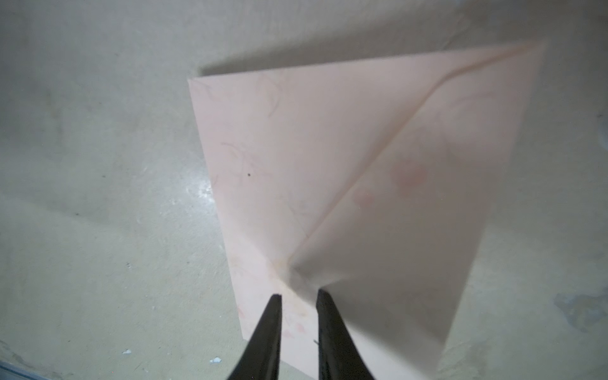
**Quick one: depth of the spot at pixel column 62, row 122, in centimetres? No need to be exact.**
about 11 centimetres

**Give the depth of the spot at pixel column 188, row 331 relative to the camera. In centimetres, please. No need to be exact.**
about 16 centimetres

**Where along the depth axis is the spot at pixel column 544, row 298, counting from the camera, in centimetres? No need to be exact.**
about 12 centimetres

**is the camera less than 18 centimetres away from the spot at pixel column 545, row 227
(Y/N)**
Y

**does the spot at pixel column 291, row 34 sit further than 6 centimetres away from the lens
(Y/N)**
Y

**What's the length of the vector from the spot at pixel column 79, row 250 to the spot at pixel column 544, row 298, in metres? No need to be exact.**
about 0.29 metres

